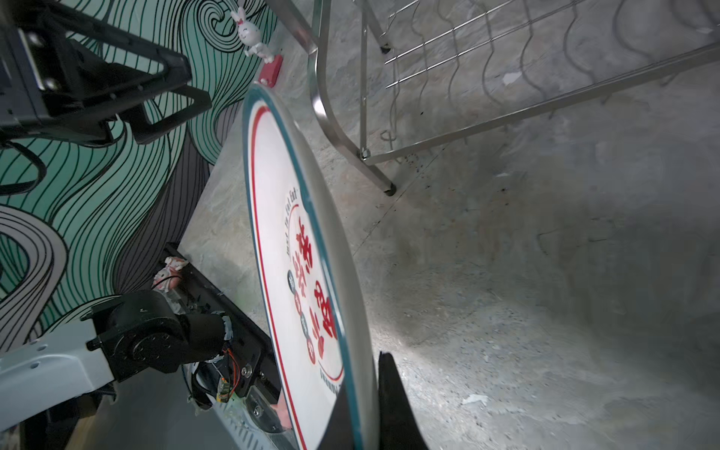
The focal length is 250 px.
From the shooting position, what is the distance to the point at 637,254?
20.1 centimetres

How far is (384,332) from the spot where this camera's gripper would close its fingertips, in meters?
0.201

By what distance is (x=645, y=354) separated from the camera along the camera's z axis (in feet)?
0.608

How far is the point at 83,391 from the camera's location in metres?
0.261

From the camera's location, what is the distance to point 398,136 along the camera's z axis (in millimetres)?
344

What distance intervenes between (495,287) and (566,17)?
28.6 centimetres

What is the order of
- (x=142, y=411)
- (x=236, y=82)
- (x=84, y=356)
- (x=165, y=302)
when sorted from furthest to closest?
(x=236, y=82), (x=142, y=411), (x=165, y=302), (x=84, y=356)

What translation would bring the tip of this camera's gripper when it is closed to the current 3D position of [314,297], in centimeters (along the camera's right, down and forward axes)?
(-3.4, -0.6, 6.3)

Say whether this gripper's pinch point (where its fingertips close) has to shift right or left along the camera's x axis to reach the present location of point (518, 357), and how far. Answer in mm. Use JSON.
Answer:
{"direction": "right", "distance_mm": 130}

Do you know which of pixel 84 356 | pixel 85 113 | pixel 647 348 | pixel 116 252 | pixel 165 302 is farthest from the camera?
pixel 116 252

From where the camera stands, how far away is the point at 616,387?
18.8cm

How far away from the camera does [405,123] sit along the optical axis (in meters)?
0.344

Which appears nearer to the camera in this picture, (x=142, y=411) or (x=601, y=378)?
(x=601, y=378)

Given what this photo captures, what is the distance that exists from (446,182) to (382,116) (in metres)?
0.143

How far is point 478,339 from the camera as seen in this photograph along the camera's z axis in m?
0.239

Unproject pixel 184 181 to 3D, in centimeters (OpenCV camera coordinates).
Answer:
(-42.6, -8.6, 57.9)

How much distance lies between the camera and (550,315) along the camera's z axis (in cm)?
21.8

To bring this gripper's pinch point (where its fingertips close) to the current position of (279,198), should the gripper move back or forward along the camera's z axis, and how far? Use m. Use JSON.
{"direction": "forward", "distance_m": 0.081}

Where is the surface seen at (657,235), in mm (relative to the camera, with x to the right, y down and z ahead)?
(226, 10, 198)

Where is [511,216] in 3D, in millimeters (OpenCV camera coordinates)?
(140, -5, 252)

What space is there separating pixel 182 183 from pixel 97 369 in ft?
1.351

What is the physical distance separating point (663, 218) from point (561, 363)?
0.134 m

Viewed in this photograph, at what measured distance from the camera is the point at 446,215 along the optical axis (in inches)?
11.20

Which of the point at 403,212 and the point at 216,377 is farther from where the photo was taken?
the point at 216,377

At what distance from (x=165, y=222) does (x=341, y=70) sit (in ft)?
1.625

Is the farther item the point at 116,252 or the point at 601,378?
the point at 116,252

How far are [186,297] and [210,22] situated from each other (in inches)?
21.17
